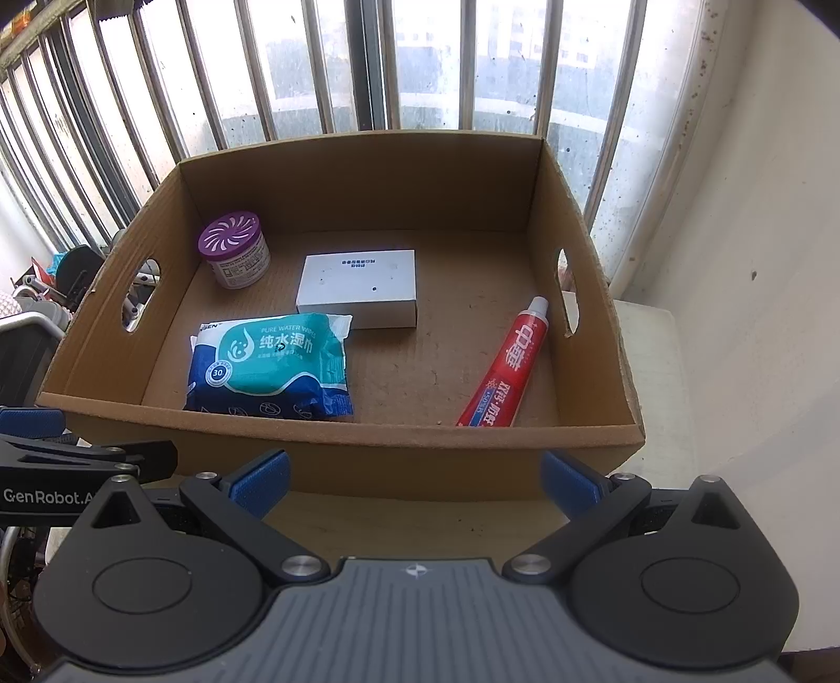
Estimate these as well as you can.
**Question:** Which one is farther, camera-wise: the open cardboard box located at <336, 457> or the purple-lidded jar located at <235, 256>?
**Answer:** For the open cardboard box located at <336, 457> versus the purple-lidded jar located at <235, 256>, the deeper object is the purple-lidded jar.

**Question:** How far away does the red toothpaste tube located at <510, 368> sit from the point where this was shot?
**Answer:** The camera is separated from the red toothpaste tube located at <510, 368> by 0.267 metres.

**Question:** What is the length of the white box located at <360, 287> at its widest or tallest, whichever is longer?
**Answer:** End to end, the white box located at <360, 287> spans about 0.092 metres.

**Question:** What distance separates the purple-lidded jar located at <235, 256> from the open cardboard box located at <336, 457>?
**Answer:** Measured in 3D, the distance from the purple-lidded jar located at <235, 256> to the open cardboard box located at <336, 457> is 0.236 metres.

